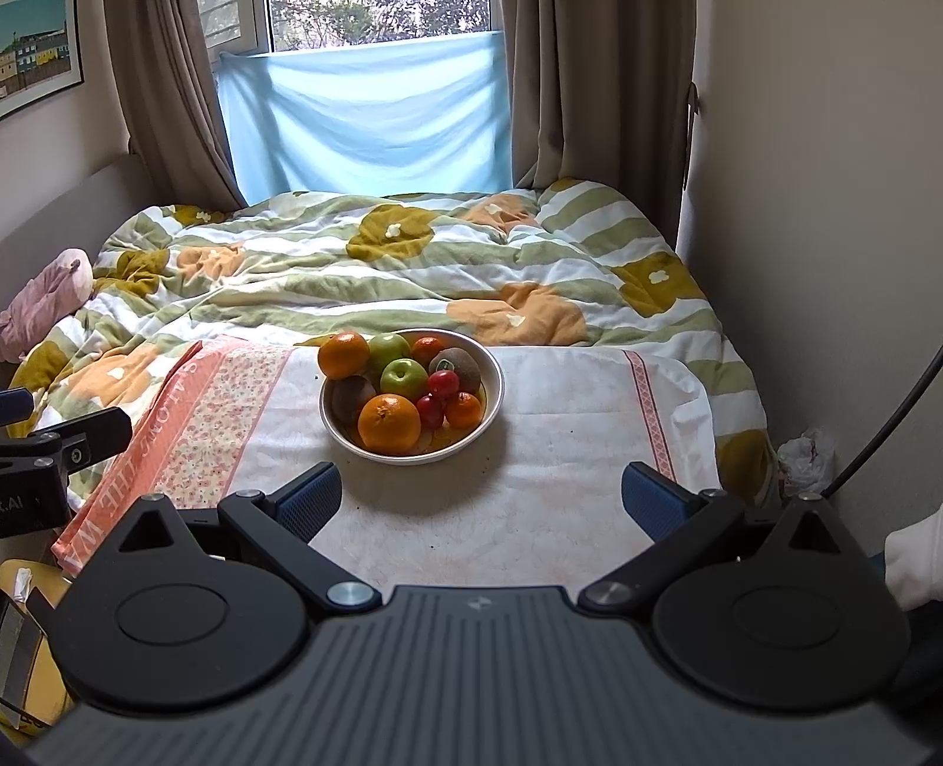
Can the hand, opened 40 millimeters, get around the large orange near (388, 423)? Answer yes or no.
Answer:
no
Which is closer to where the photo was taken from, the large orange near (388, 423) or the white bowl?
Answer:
Closer: the large orange
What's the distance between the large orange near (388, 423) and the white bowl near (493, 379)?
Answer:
approx 136 millimeters
